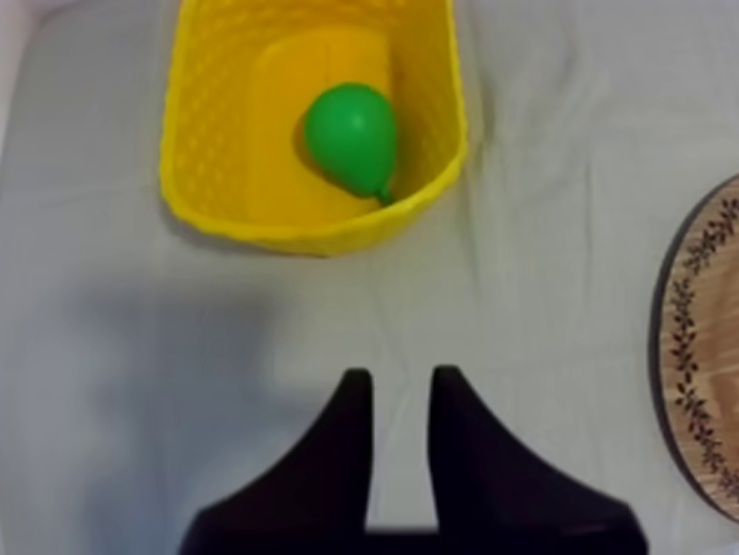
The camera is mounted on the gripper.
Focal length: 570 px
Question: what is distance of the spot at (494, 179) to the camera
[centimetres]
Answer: 43.8 centimetres.

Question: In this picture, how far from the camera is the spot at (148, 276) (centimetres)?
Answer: 44.9 centimetres.

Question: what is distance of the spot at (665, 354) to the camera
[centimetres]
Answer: 39.4 centimetres.

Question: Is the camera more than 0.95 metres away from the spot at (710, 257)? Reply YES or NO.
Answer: NO.

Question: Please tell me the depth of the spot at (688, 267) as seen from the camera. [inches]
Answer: 15.8 inches.

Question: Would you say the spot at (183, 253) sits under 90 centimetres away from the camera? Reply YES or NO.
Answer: YES.

